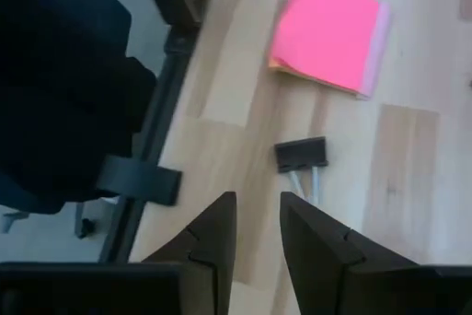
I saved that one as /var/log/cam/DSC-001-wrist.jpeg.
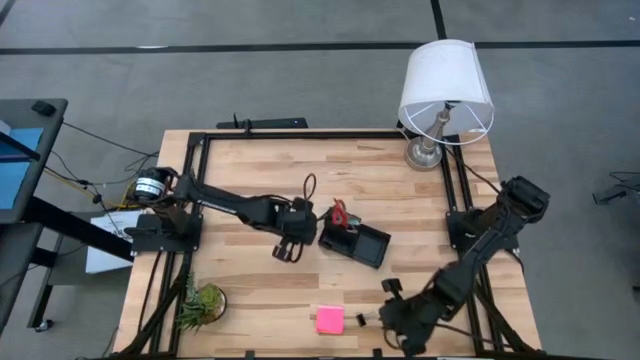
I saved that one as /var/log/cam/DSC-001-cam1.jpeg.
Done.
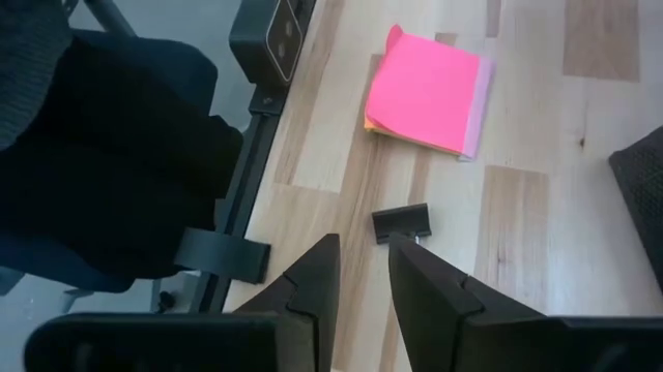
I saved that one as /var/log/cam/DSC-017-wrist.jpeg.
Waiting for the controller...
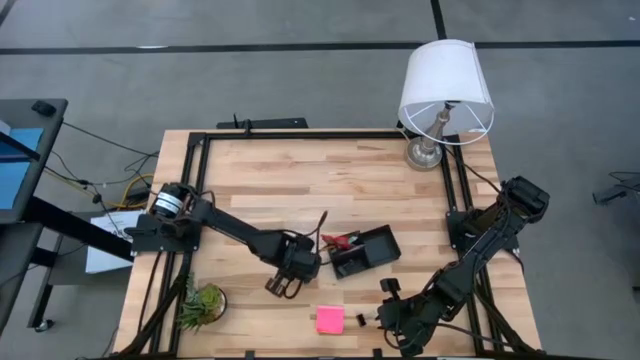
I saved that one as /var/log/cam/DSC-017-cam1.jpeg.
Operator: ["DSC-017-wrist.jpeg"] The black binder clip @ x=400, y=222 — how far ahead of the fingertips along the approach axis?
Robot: Roughly 84 mm.
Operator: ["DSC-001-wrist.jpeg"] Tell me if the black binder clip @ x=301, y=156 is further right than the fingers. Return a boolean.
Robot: True
